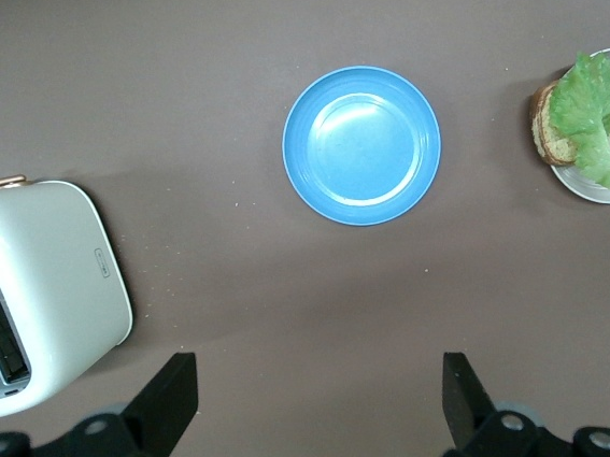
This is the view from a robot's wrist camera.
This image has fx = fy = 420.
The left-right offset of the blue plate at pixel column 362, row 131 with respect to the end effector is 1 inch right.
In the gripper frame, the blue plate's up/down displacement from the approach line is 5 inches up.
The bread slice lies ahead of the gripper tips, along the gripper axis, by 14 inches.
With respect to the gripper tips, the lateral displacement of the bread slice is 10 inches right.
